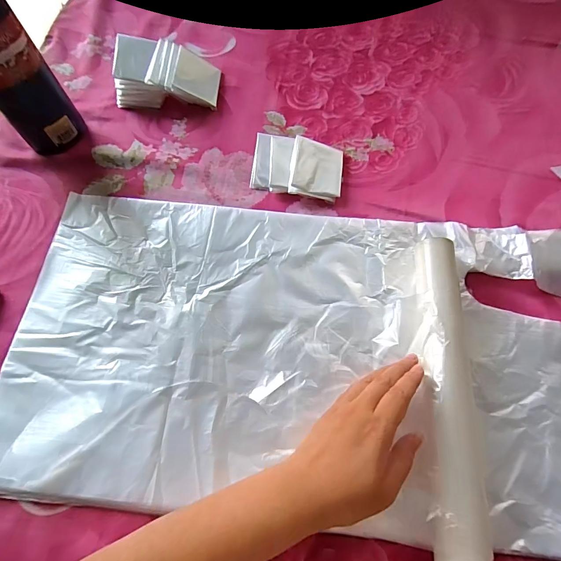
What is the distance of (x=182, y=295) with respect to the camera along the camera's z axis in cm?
36.1

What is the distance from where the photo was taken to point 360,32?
1.790 ft

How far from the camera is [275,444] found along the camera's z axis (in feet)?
1.004

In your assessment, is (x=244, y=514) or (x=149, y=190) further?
(x=149, y=190)

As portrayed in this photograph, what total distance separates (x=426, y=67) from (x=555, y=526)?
1.877 feet

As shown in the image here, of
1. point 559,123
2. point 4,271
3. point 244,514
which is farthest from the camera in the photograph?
point 559,123

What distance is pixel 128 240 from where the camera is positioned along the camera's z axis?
0.390 m

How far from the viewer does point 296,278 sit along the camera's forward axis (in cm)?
37.0

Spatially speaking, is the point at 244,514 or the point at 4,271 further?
the point at 4,271

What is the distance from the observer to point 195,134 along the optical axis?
0.462 metres

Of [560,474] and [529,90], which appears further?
[529,90]

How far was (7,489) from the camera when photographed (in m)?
0.292

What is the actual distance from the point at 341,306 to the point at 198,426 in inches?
7.08

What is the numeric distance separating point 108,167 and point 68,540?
395 millimetres

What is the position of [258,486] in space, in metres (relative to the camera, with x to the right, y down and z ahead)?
(-0.016, 0.146, 0.242)

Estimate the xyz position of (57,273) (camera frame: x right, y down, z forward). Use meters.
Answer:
(-0.240, -0.007, 0.367)

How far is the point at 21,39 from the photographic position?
1.168 ft

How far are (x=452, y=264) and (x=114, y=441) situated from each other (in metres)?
0.359

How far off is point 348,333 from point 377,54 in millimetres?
448

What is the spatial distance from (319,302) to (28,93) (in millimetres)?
403

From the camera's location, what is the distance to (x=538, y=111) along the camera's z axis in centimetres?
47.4

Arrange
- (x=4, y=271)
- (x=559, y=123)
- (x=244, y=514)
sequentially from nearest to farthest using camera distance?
(x=244, y=514), (x=4, y=271), (x=559, y=123)

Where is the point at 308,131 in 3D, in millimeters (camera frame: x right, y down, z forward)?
(38, -203, 464)
